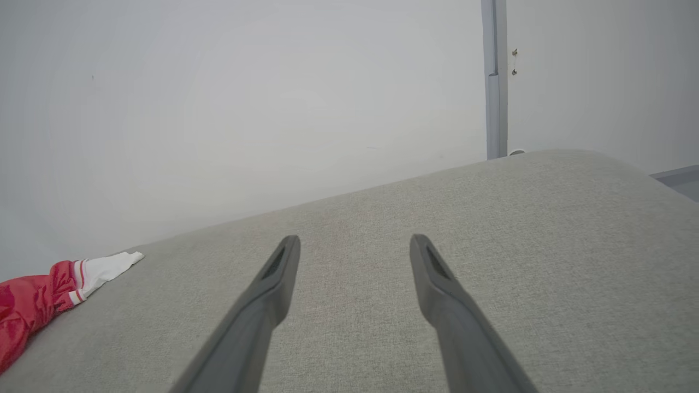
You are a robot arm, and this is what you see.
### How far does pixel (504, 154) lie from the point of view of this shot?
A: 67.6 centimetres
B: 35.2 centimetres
A

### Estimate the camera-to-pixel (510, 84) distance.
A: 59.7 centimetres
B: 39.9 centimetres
A

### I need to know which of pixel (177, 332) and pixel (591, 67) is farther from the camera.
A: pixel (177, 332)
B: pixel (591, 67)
B

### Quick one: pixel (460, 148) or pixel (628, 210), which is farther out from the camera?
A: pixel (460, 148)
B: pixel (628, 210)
A

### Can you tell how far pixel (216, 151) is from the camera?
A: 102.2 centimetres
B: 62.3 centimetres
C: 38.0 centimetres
B

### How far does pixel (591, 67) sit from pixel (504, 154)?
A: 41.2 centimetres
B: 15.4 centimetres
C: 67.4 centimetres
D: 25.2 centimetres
D

